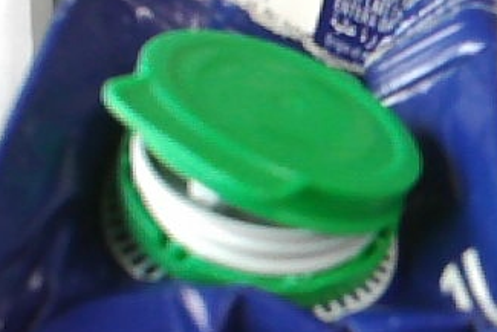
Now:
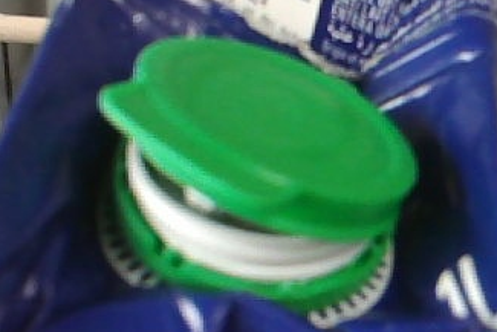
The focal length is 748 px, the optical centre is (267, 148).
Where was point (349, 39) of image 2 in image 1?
moved
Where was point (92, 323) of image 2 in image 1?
on the gripper
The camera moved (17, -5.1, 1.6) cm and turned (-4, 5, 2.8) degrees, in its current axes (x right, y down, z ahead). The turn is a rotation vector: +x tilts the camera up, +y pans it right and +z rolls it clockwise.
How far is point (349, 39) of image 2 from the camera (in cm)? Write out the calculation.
Same point in image 1: it moved, so can't triangulate
Estimated depth ≈ 9.8 cm
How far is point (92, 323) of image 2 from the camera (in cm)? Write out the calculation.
Same point in image 1: it moves with the camera, so can't triangulate
Estimated depth ≈ 6.2 cm
